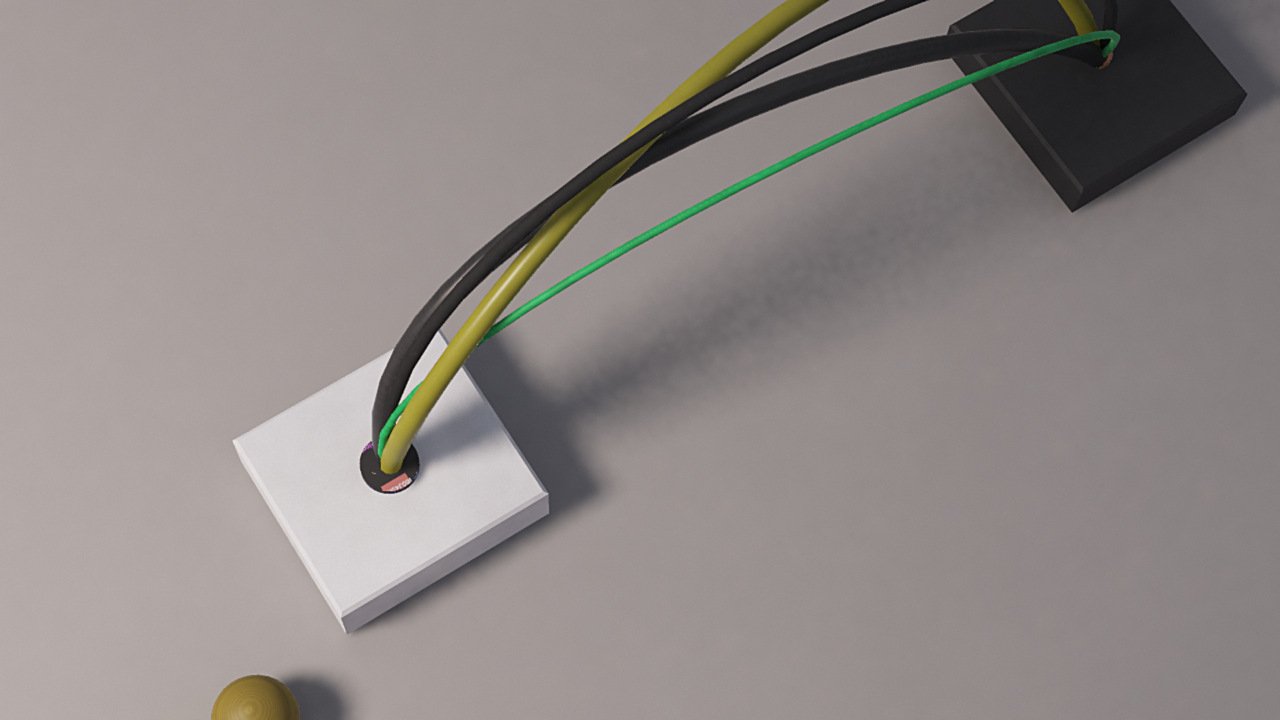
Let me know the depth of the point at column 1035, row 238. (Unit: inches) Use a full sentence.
In this image, the depth of the point at column 1035, row 238 is roughly 46.9 inches.
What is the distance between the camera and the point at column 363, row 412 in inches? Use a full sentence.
The distance from the camera to the point at column 363, row 412 comes out to 43.4 inches.
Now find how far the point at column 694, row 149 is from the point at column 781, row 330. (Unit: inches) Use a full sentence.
The point at column 781, row 330 and the point at column 694, row 149 sit about 4.6 inches from each other.
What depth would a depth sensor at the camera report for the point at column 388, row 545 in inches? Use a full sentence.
The point at column 388, row 545 lies at roughly 42.4 inches from the camera.
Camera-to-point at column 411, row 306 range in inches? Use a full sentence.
From where the picture was taken, the point at column 411, row 306 is about 45.8 inches away.
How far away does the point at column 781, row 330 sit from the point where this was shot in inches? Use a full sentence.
The depth of the point at column 781, row 330 is 45.9 inches.
